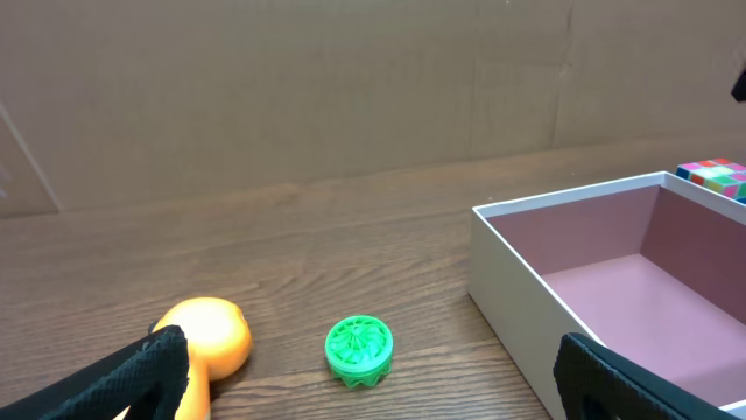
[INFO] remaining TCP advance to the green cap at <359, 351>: 5.1 inches
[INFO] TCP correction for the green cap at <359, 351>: 0.4 inches left and 5.5 inches down
